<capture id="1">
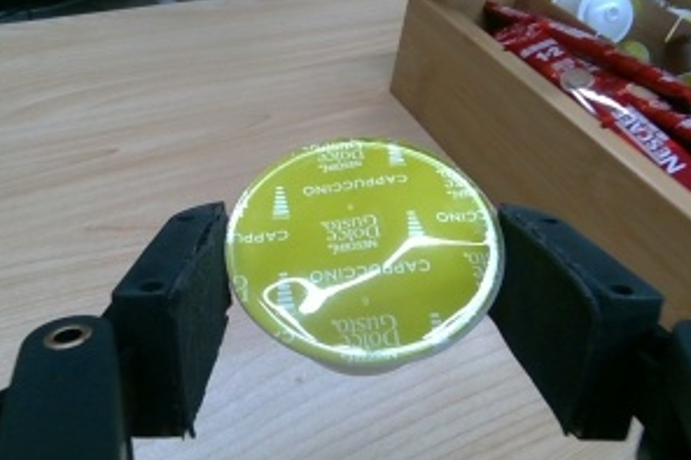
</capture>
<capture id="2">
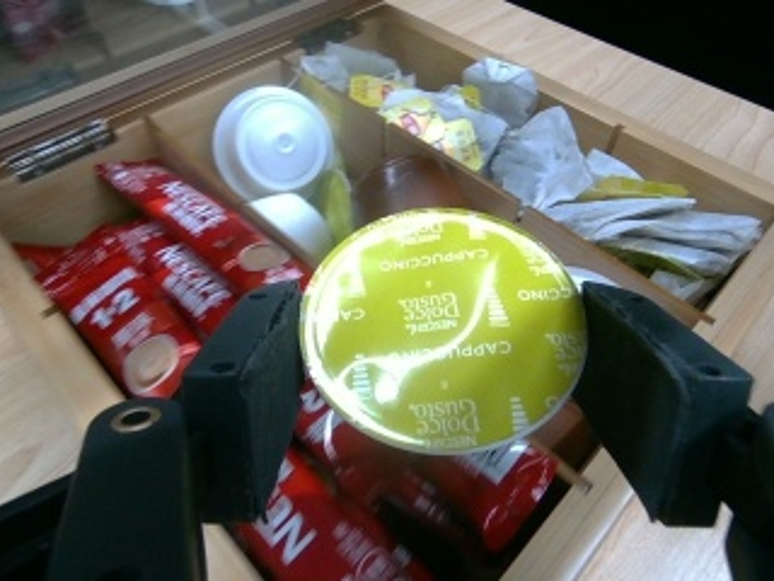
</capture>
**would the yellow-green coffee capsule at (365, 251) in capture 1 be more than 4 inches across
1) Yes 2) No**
2)

